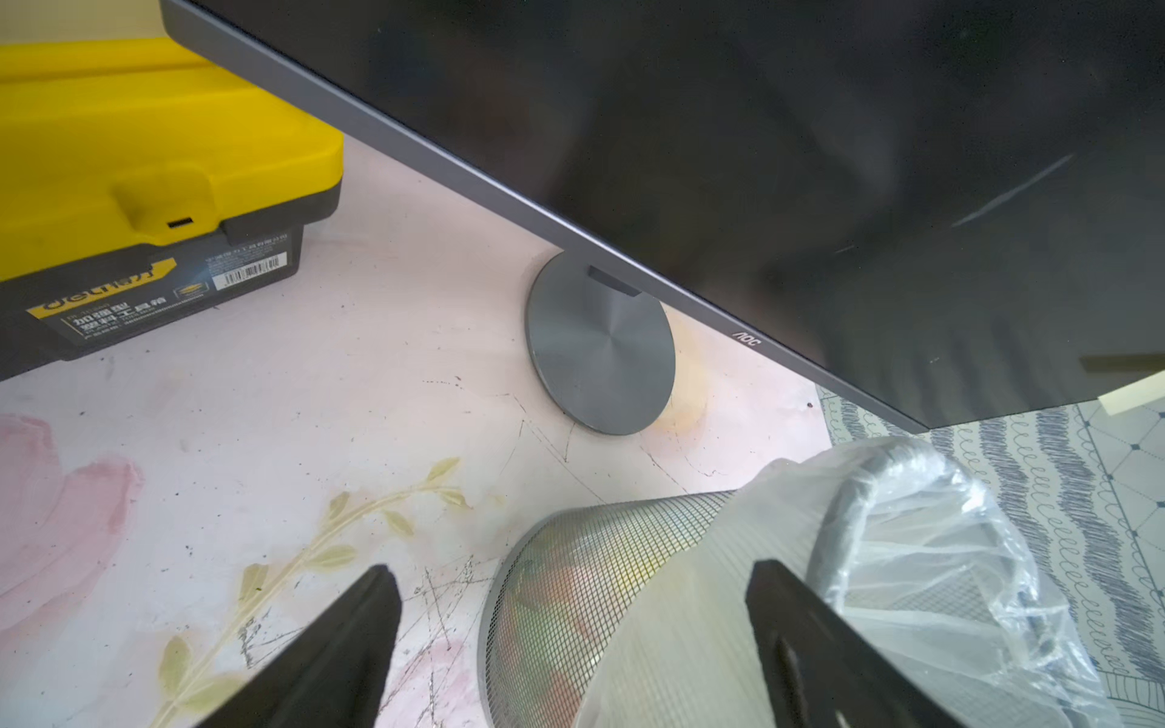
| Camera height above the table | 13 inches |
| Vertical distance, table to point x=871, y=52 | 12 inches |
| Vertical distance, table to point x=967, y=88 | 13 inches |
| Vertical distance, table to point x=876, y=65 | 12 inches |
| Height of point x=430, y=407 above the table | 0 inches |
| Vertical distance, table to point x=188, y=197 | 6 inches |
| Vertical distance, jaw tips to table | 10 inches |
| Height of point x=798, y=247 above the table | 10 inches |
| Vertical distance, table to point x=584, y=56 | 10 inches |
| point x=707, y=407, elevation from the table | 0 inches |
